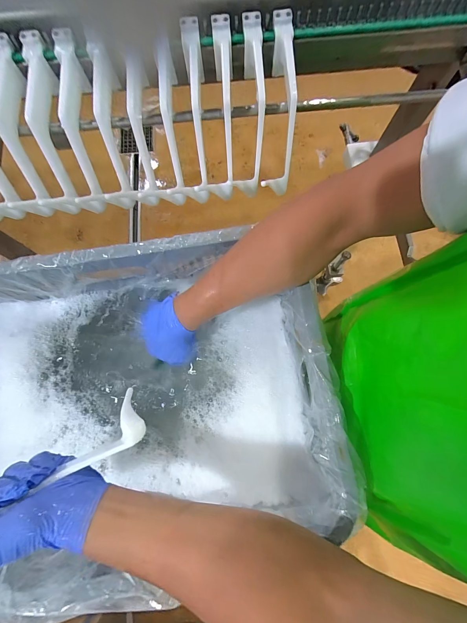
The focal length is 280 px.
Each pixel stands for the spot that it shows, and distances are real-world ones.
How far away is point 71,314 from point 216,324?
0.744 ft

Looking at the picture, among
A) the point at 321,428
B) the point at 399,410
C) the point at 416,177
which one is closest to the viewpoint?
the point at 416,177

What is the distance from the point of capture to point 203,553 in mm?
219

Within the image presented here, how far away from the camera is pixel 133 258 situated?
0.358 m

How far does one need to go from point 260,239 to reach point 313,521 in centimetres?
29.8

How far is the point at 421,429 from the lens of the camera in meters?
0.205

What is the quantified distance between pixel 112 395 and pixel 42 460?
127mm

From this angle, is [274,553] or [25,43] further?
[25,43]

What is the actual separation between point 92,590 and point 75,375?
248mm

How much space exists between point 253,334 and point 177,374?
12.4cm

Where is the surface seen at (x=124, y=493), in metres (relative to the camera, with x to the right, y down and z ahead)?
(-0.104, 0.174, 0.264)

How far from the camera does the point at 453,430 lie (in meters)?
0.176

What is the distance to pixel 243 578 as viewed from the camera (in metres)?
0.207

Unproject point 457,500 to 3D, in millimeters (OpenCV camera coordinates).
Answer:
(132, 111, 162)

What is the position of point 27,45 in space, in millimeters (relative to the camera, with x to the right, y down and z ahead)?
(-249, -321, 333)

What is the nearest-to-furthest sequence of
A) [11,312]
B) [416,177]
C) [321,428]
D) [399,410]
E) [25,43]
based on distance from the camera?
[416,177] → [399,410] → [321,428] → [25,43] → [11,312]

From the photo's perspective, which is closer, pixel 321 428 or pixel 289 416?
pixel 321 428

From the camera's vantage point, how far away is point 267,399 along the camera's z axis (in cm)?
38.5

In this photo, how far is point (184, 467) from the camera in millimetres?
377

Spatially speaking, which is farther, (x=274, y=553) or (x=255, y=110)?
(x=255, y=110)

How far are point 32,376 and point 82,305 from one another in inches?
4.79

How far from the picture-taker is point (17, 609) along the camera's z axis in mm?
254

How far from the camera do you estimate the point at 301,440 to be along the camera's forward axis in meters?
0.366
